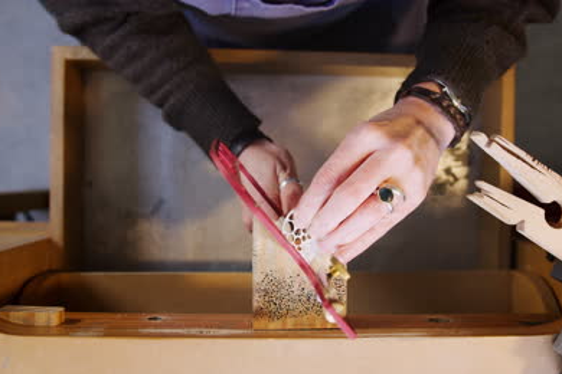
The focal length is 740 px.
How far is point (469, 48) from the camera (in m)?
0.69
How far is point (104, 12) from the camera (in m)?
0.73
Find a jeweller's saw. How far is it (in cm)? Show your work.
Location: (271, 227)
Opposite edges: (213, 143), (353, 337)
Size in pixels = √((353 − 213)² + (337 − 143)²) = 239 px
Physical size ≈ 18.5 cm
Depth = focal length × physical size ÷ size in pixels = 740 × 18.5 ÷ 239 = 57.3 cm
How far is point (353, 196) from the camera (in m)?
0.55
